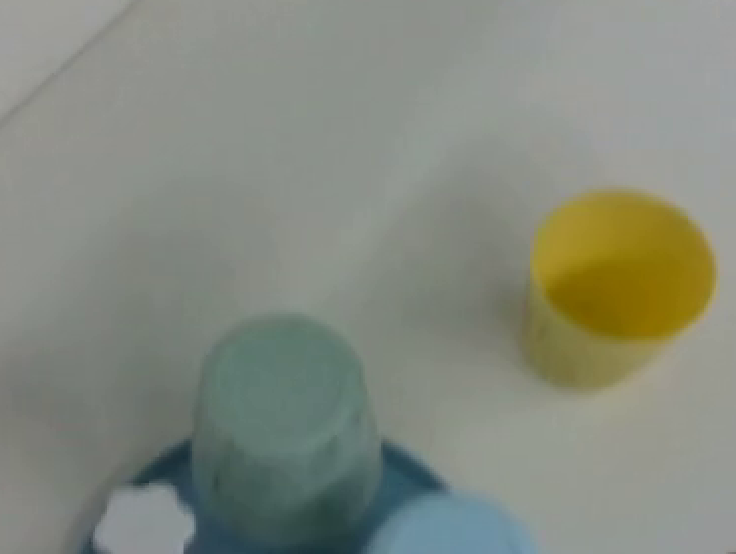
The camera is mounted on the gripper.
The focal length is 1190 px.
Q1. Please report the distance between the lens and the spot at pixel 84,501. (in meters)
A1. 0.547

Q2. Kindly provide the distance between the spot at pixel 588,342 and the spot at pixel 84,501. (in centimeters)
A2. 24.0

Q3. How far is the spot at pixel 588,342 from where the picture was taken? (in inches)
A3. 20.7

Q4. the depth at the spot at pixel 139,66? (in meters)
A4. 0.680

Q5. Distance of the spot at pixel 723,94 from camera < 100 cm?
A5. Yes

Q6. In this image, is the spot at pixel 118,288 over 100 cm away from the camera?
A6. No

